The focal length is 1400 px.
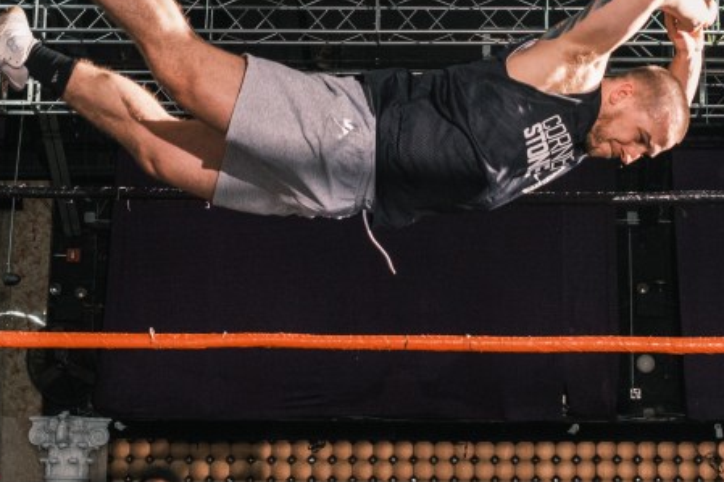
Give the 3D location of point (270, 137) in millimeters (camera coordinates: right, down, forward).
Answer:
(-180, -203, 2747)

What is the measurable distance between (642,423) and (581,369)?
59 centimetres

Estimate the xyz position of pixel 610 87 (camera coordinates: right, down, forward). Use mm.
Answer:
(520, -321, 2903)

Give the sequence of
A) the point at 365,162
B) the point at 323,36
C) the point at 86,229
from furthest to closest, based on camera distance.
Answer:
the point at 86,229 → the point at 323,36 → the point at 365,162

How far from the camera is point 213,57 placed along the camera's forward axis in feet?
9.07

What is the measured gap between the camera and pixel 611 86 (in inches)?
114

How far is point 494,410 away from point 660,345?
5771mm

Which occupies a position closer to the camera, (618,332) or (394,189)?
(394,189)

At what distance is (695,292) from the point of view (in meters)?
8.80

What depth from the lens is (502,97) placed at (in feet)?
9.20

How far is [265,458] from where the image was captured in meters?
9.15

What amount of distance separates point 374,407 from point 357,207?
6001 millimetres

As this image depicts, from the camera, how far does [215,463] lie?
30.0 ft

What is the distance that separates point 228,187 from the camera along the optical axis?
292cm

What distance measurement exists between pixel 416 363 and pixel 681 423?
5.79 ft

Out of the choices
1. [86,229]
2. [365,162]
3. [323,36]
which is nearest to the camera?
[365,162]

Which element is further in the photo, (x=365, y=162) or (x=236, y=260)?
(x=236, y=260)

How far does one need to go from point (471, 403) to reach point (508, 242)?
1051mm

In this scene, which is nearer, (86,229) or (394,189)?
(394,189)

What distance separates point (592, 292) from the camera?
8.84 metres

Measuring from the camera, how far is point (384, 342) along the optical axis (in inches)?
124

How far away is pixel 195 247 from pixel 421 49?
1.92 meters

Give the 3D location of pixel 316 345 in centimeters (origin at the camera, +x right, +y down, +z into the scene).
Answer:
(-9, 22, 294)
